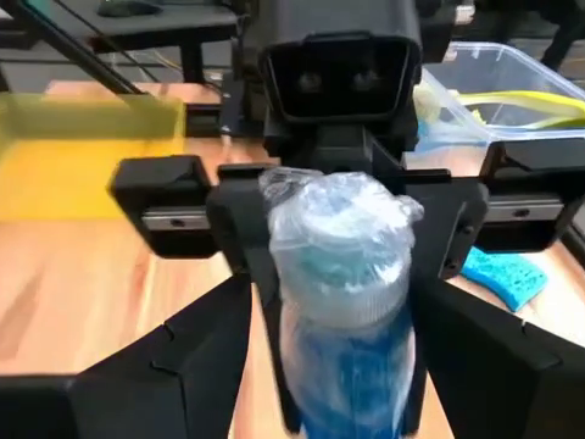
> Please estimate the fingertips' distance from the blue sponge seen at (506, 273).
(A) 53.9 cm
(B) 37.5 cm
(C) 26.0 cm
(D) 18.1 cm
(B) 37.5 cm
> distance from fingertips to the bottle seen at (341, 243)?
2.4 cm.
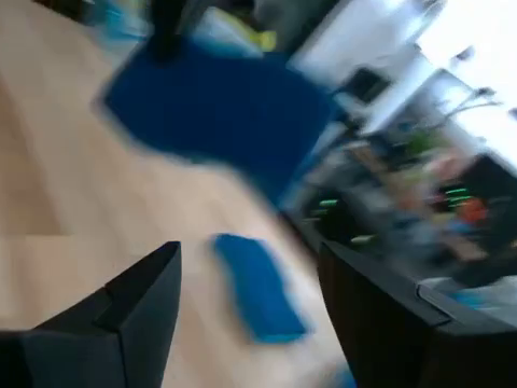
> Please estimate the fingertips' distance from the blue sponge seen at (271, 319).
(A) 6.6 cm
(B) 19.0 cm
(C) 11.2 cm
(B) 19.0 cm
